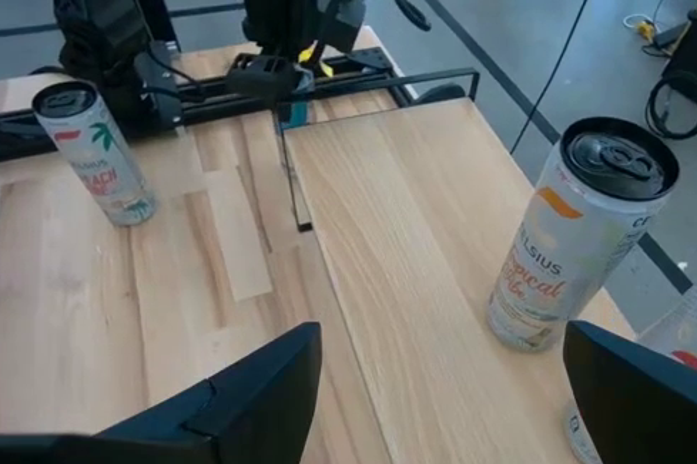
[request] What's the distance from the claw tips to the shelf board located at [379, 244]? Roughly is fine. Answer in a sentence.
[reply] The gap from the gripper tips to the shelf board is around 262 millimetres.
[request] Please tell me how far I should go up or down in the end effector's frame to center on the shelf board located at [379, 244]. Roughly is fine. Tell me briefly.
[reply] Go 62 millimetres down.
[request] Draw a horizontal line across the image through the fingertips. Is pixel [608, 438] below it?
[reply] Yes.
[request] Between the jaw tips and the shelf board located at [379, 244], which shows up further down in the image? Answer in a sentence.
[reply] The jaw tips are further down in the image.
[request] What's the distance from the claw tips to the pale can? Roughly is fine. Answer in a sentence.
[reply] The gap from the gripper tips to the pale can is around 134 millimetres.
